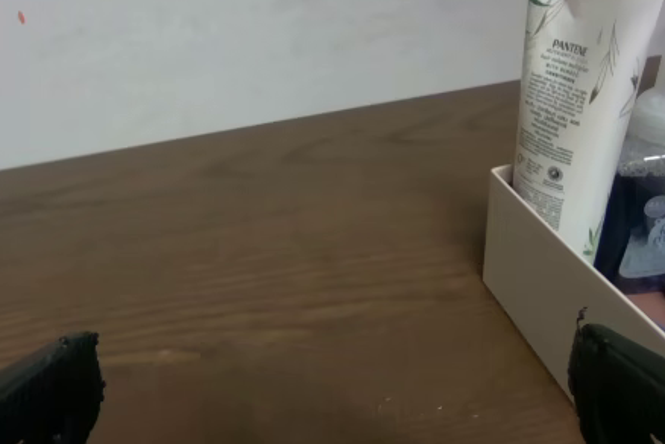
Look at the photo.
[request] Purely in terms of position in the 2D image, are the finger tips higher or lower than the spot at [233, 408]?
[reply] higher
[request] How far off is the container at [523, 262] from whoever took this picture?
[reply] 28.1 centimetres
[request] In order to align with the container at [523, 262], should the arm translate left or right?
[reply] right
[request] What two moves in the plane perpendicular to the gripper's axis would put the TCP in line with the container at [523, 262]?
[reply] right: 11.3 centimetres and down: 9.4 centimetres
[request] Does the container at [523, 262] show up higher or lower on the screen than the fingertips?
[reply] higher
